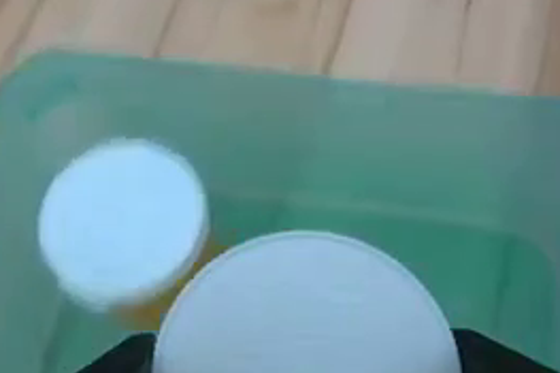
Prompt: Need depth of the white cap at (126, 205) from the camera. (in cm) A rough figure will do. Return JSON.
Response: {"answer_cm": 18}

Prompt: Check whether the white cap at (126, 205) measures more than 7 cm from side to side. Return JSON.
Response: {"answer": false}

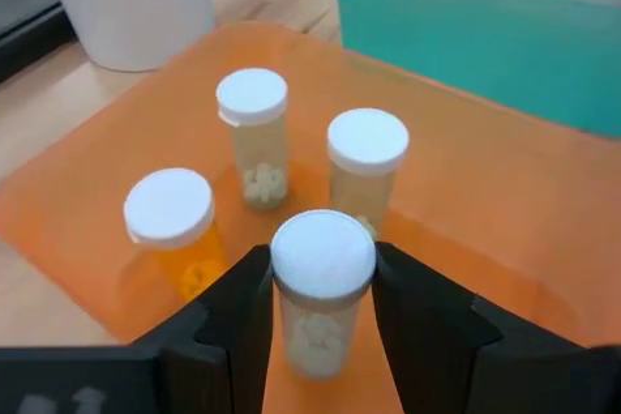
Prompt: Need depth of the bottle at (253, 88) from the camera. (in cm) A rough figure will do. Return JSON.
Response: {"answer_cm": 16}

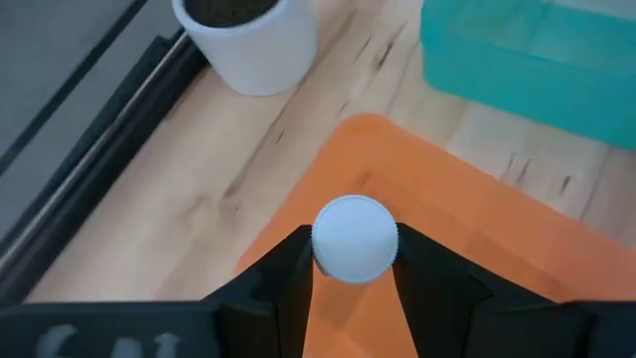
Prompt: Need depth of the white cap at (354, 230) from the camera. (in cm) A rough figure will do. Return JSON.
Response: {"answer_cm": 9}

